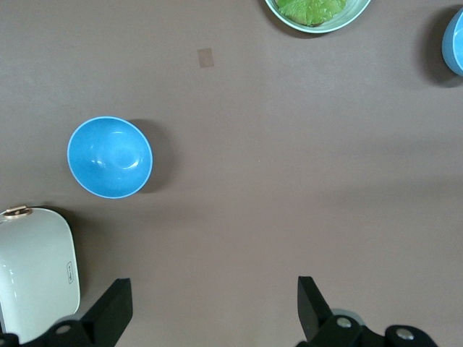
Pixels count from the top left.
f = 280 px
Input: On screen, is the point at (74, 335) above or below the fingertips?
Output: below
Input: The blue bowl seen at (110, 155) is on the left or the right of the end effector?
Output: left
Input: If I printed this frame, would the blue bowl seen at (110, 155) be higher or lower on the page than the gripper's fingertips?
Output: higher
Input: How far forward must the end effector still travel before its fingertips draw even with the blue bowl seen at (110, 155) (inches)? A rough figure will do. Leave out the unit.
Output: 13
